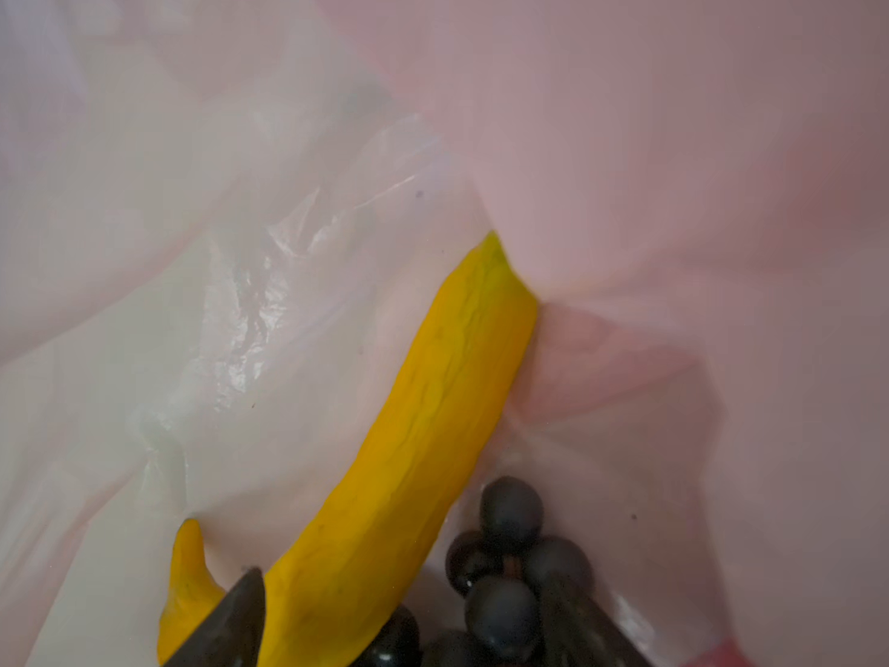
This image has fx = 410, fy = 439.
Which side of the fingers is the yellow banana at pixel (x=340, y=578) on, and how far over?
15 millimetres left.

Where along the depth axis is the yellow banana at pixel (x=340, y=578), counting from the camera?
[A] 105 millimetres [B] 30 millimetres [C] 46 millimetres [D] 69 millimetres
A

